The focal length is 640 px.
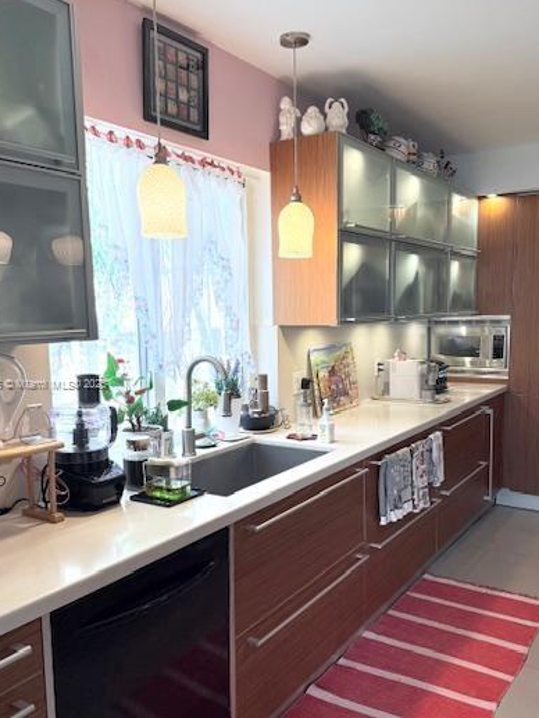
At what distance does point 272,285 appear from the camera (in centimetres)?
303

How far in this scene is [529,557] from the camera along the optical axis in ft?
11.6

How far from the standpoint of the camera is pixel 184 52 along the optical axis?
246cm

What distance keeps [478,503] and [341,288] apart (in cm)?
192

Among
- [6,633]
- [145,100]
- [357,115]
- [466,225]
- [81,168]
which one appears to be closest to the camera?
[6,633]

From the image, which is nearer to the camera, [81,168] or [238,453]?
[81,168]

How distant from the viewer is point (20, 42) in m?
1.57

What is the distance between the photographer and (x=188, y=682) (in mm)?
1638

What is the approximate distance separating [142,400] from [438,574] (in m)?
1.90

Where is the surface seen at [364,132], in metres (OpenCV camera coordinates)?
(0.48, -1.13, 3.24)

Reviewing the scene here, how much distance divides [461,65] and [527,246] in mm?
1758

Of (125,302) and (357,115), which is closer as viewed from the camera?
(125,302)

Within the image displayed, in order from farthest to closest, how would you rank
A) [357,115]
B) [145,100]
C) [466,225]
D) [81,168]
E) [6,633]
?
1. [466,225]
2. [357,115]
3. [145,100]
4. [81,168]
5. [6,633]

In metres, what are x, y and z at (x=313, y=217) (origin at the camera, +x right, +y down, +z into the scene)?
(0.18, -0.59, 2.70)

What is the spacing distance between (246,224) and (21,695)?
7.31 feet

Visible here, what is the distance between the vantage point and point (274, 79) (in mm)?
2974

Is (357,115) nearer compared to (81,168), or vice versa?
(81,168)

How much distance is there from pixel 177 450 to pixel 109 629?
3.34ft

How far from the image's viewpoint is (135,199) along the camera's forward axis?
2396 mm

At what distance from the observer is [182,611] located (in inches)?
63.2

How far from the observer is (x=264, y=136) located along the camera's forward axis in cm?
294

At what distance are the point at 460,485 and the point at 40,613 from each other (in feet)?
9.35

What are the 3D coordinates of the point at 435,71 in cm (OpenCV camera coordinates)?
(75, -129, 291)
